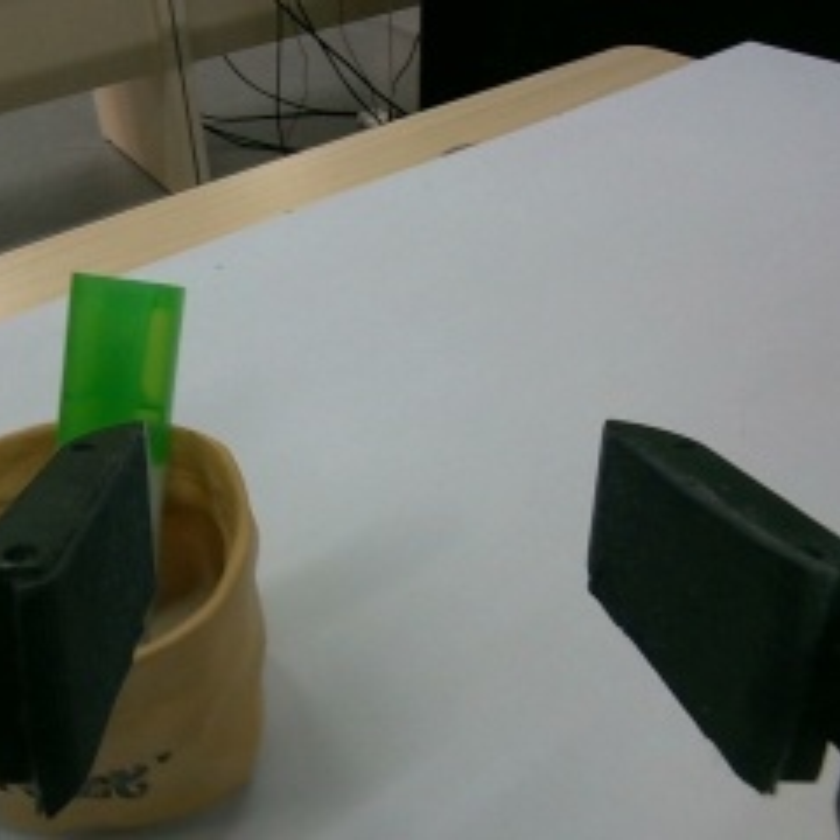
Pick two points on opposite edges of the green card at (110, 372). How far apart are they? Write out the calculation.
Real size ~ 2.3 cm
Edges: (65, 368), (173, 379)
Size in pixels = sqrt((173 - 65)**2 + (379 - 368)**2) = 109 px
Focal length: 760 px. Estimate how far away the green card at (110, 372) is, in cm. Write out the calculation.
Distance = focal length * real size / size in pixels = 760 * 2.3 / 109 = 16.0 cm
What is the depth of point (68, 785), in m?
0.073
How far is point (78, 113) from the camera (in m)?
2.349
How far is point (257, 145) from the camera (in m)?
2.039
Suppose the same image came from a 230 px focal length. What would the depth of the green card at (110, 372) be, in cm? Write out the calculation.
Distance = focal length * real size / size in pixels = 230 * 2.3 / 109 = 4.9 cm
